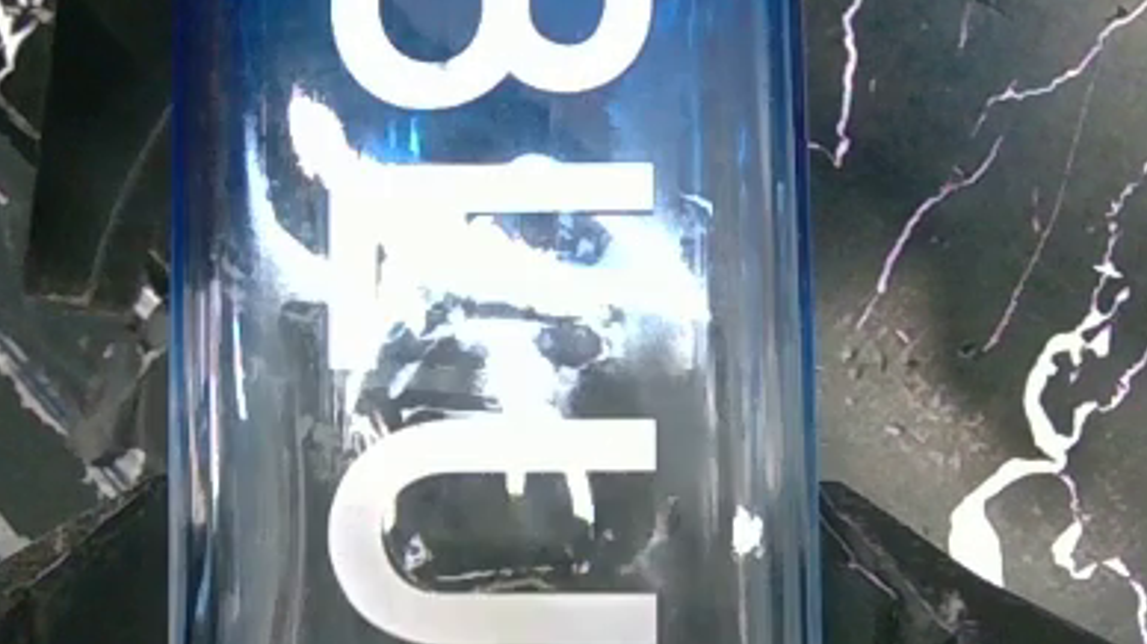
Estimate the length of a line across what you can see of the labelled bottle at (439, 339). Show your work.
Real span ≈ 5.7 cm
Opposite edges: (178, 341), (807, 338)
Span in pixels = sqrt((807 - 178)^2 + (341 - 338)^2) = 629 px
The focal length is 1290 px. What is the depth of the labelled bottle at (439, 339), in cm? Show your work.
Depth = focal length * real span / span in pixels = 1290 * 5.7 / 629 = 11.7 cm
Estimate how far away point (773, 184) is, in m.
0.115
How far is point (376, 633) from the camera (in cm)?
11.3
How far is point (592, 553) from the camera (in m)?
0.112
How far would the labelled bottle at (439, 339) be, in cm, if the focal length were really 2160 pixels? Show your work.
Depth = focal length * real span / span in pixels = 2160 * 5.7 / 629 = 19.6 cm
